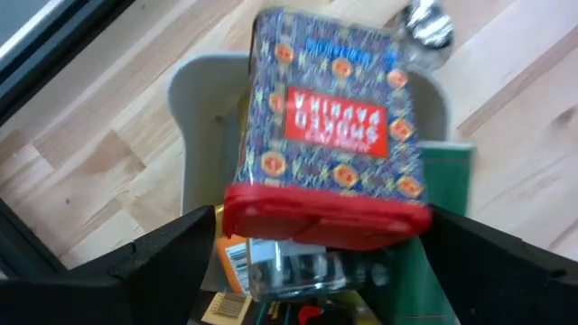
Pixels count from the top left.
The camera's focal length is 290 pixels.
Q1. Looking at the image, how far left or right of the fingertips is the red-and-blue patterned packet at <334, 127>? Use cm.
A1. 0.3 cm right

Q2. Given the wrist camera frame, should the end effector be moved up or down to point directly at the red-and-blue patterned packet at <334, 127>?
A2. up

